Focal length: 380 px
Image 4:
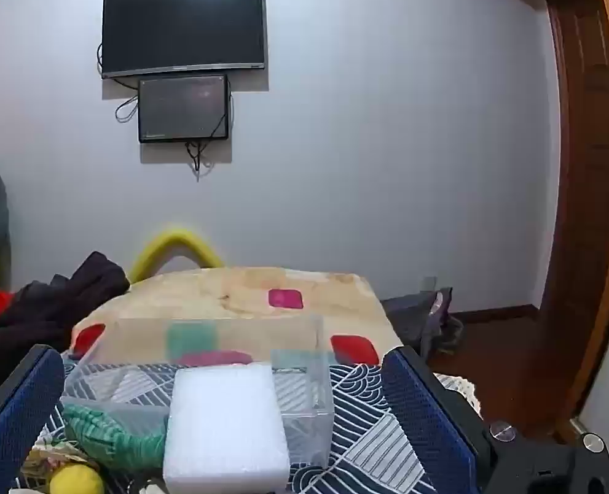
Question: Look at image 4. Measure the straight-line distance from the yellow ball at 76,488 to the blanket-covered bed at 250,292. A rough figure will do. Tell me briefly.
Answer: Best guess: 29 inches.

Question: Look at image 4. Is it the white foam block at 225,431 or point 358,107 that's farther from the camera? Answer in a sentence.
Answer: Point 358,107 is farther.

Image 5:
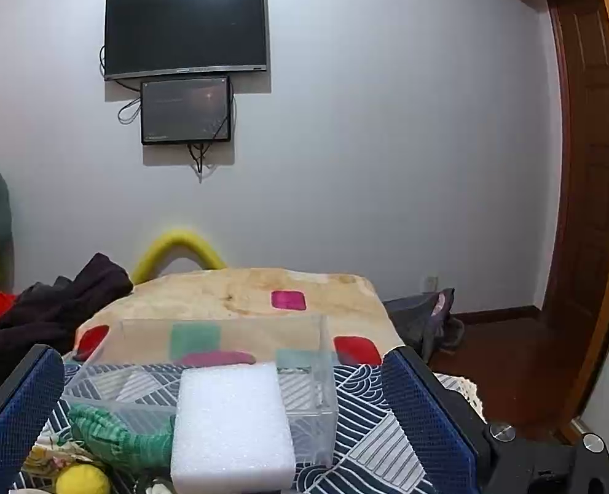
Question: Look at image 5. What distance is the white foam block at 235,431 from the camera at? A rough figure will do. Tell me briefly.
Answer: About 9 inches from the camera.

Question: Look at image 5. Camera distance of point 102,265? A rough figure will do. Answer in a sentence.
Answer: That's 39 inches.

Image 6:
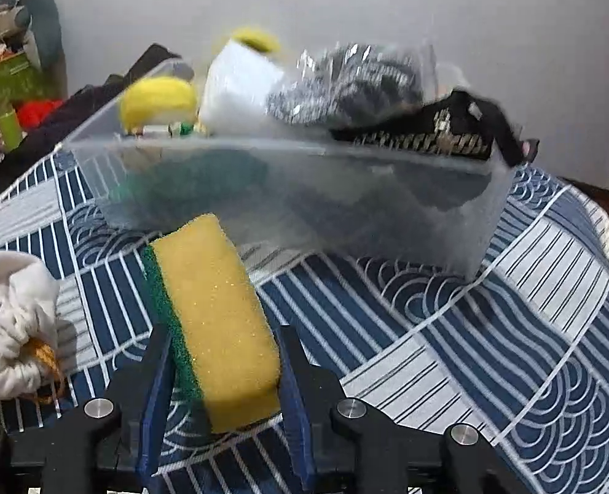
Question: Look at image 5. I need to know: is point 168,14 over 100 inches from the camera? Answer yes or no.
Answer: No.

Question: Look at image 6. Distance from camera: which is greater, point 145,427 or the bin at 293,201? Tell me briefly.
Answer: Looks like the bin at 293,201.

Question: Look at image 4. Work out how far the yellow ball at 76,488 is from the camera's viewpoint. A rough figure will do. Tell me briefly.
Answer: Approximately 9 inches.

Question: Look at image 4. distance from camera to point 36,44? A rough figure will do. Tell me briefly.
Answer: 52 inches.

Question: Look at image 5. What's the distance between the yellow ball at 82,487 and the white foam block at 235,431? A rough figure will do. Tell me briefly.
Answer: About 6 inches, straight-line.

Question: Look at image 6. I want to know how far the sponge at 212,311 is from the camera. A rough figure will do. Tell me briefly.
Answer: 4 inches from the camera.

